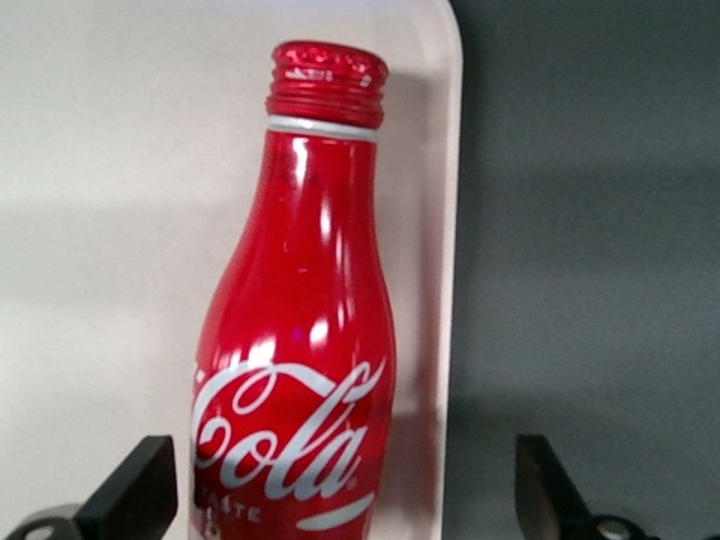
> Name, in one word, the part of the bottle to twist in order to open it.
Cap
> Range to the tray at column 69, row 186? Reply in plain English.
Its depth is about 7.0 in.
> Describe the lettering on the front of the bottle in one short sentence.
It has white, flowing script lettering on a red background.
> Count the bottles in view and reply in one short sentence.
There is one bottle in view.
